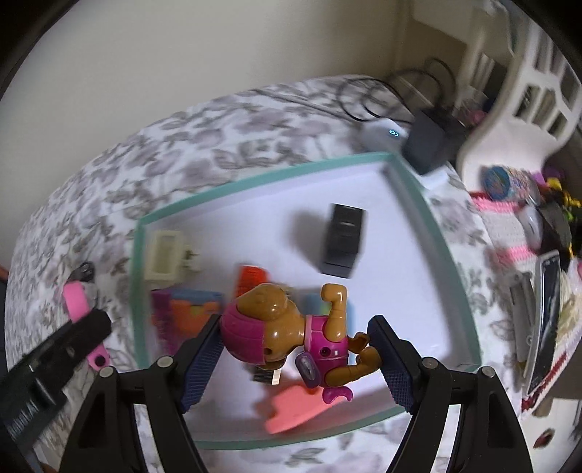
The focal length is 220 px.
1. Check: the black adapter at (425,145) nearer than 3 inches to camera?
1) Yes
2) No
2)
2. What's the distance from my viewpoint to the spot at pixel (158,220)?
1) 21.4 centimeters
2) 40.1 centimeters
1)
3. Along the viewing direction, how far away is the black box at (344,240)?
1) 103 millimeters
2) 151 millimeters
2)
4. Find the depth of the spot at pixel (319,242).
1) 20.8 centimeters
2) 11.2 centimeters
1)
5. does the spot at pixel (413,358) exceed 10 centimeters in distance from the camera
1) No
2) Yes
1)
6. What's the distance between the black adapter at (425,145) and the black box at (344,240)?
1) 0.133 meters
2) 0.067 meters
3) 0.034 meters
1)
